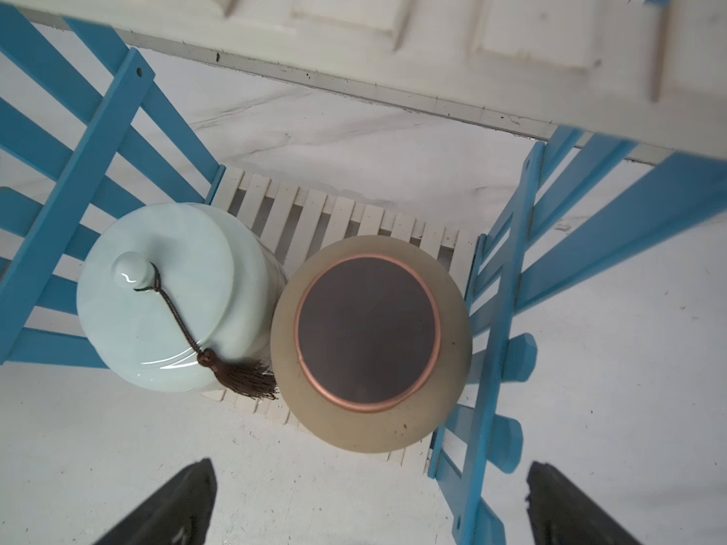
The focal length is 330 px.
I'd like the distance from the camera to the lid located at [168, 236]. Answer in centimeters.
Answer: 20.3 cm
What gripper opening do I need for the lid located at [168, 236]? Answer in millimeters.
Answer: 94 mm
